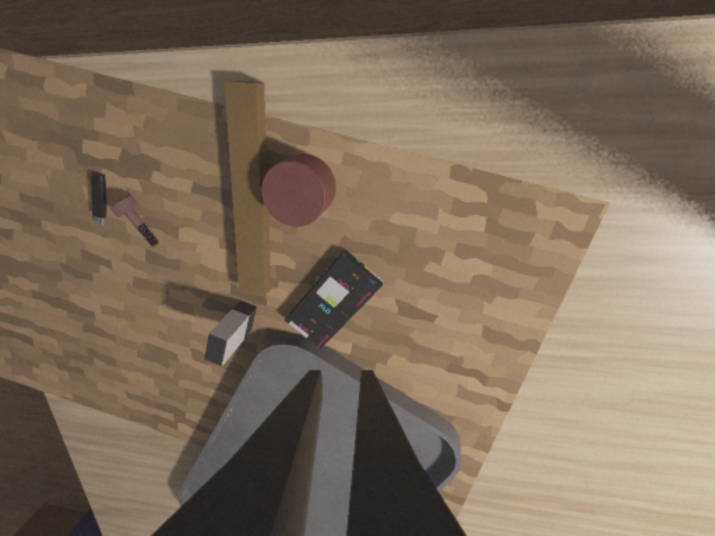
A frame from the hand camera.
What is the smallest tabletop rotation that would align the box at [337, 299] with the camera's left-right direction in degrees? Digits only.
52
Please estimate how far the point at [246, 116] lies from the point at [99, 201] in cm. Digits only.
15.5
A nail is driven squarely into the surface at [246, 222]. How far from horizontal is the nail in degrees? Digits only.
90
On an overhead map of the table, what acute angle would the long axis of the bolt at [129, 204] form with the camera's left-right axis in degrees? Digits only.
55
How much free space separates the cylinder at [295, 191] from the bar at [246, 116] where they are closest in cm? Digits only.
0.7
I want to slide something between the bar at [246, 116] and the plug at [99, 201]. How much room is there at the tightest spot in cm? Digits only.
11.5
